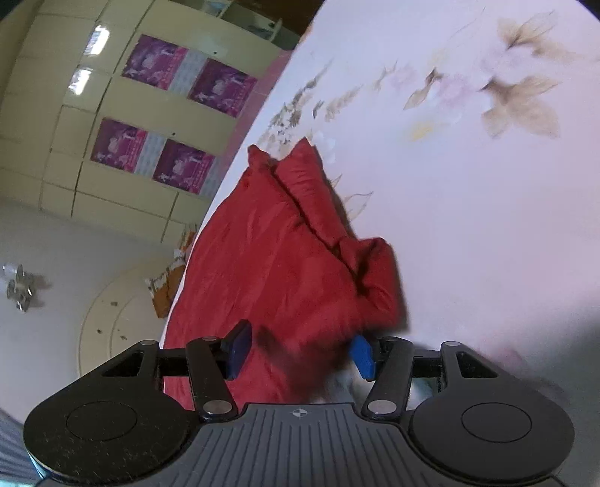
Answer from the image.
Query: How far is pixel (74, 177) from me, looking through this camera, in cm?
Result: 175.7 centimeters
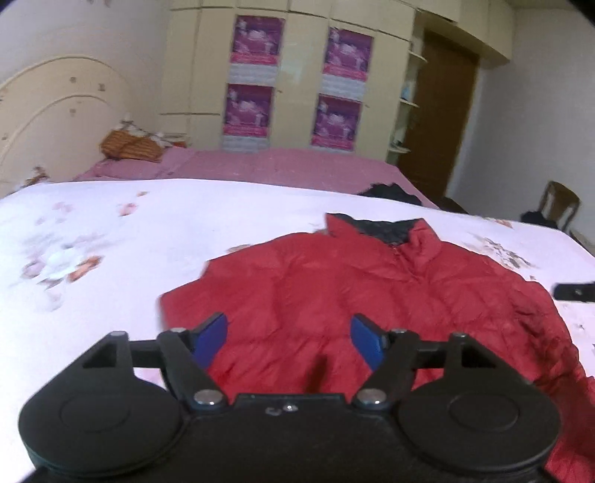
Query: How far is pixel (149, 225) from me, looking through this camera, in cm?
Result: 35.3 centimeters
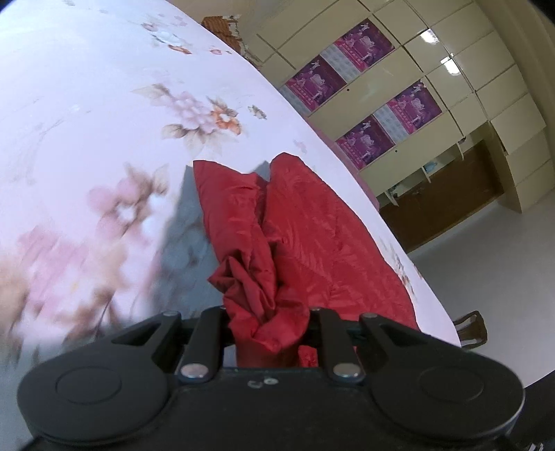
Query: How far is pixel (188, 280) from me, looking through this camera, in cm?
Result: 15.2 centimeters
